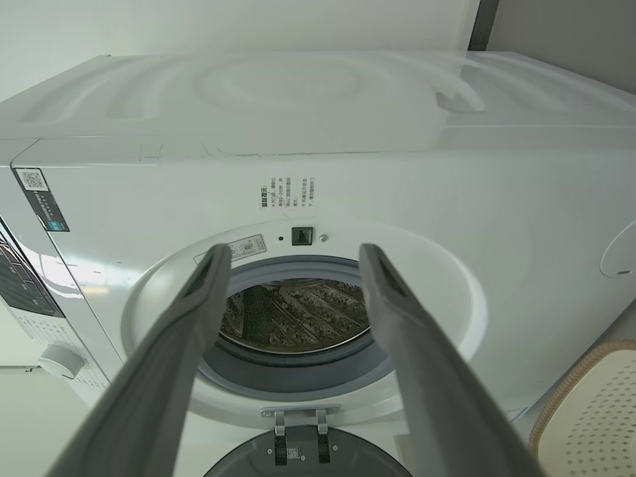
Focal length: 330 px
Of point (18, 452) and point (530, 300), which is a longer way from the camera? point (18, 452)
I want to know how far point (450, 360) is from the camera. Answer in centimeters. 7.0 cm
Please compare point (299, 245) and point (430, 52) and say which is nearer to the camera. point (299, 245)
quick q: point (477, 182) under 10 cm from the cam? Return a boolean. false
Roughly how far is point (477, 182) from point (299, 245) in the actual scene (centimeters)? 18.1 cm
